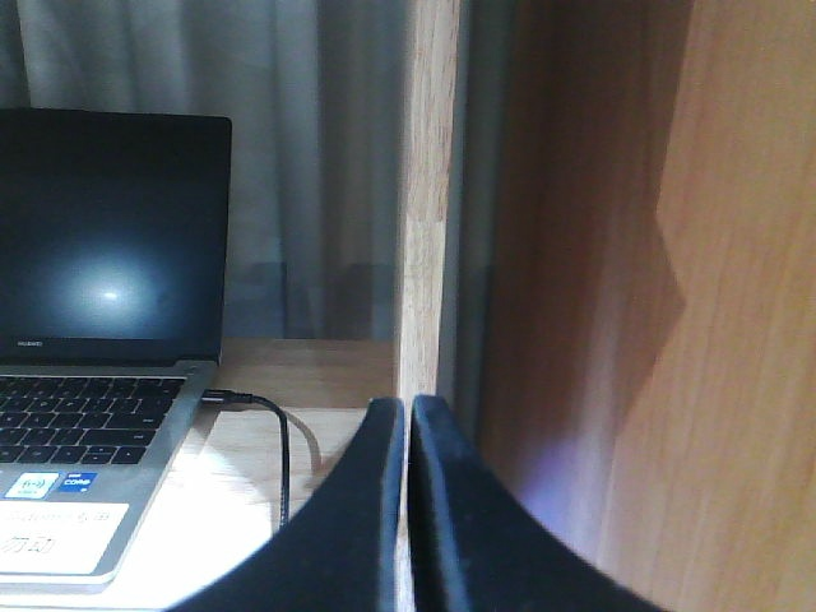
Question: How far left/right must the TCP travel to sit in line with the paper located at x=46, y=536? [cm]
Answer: 19.0 centimetres left.

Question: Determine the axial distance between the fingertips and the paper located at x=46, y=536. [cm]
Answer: 17.1 centimetres.

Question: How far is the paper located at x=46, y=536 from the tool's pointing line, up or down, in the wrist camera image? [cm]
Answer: 17.7 centimetres down.

